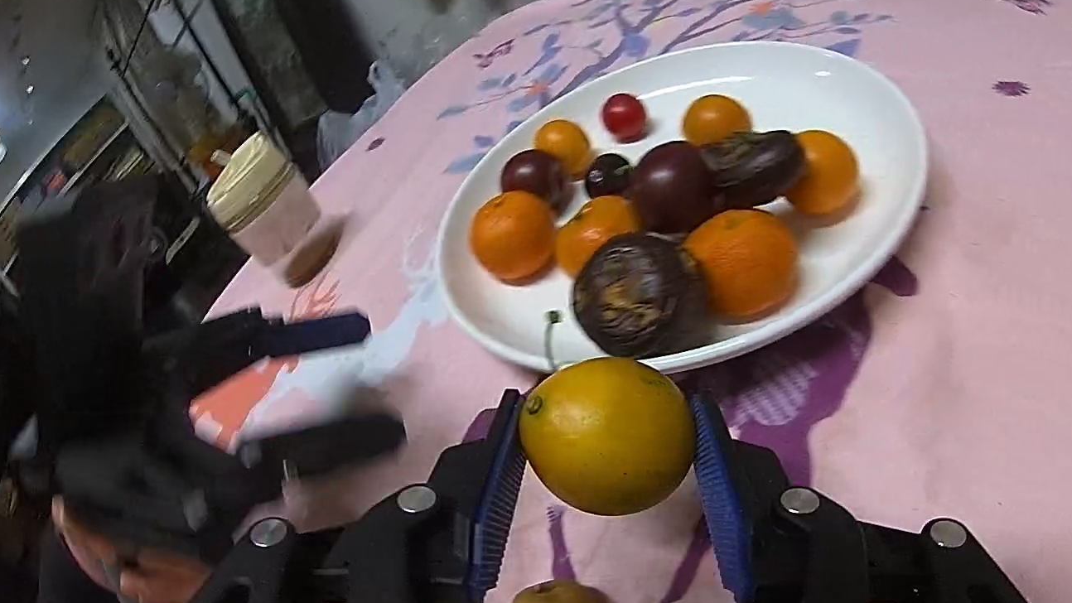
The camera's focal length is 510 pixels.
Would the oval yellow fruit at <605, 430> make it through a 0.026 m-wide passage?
No.
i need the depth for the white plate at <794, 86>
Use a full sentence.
From the lens, the white plate at <794, 86> is about 28 cm away.
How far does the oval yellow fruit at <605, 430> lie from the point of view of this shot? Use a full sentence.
From the viewpoint of this photo, the oval yellow fruit at <605, 430> is 10 cm away.
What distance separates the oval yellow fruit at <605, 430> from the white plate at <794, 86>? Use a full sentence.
The segment joining the oval yellow fruit at <605, 430> and the white plate at <794, 86> has a length of 26 cm.
